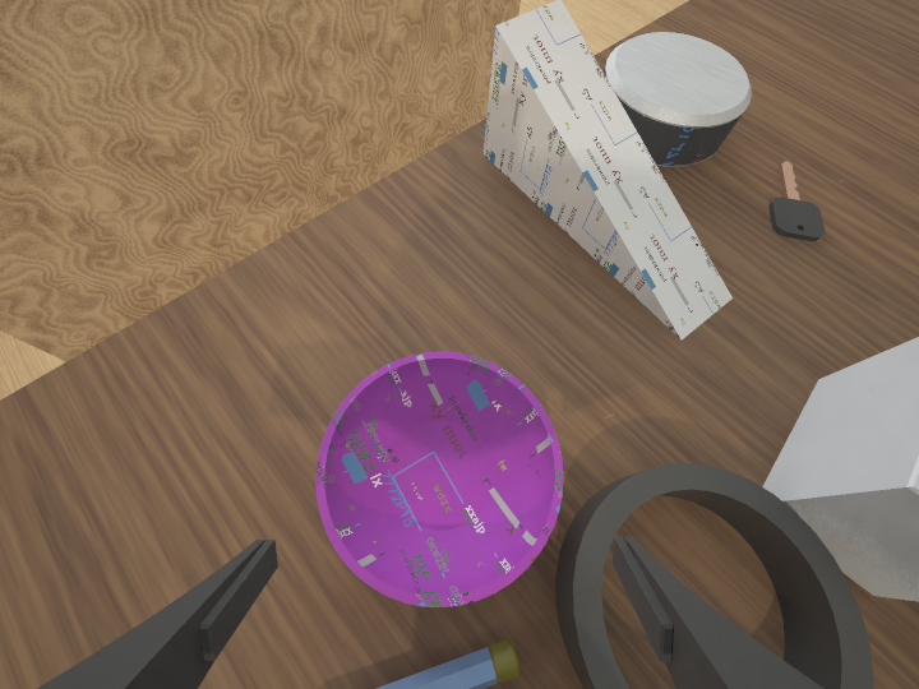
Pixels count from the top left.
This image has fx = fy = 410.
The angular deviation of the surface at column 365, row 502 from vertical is 53°.
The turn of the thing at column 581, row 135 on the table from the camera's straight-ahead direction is 41°.
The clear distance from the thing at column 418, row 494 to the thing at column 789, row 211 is 7.4 inches.
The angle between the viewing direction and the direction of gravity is 25°.
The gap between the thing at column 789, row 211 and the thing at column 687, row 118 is 1.5 inches.
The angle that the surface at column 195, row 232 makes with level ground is 90°.
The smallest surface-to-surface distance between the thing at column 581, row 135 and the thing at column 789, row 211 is 2.2 inches.
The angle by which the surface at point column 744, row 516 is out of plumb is 0°.
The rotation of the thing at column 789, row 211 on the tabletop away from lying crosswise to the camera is 78°.
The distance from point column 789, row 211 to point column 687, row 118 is 3.2 inches.
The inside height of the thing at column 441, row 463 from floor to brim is 0.9 inches.
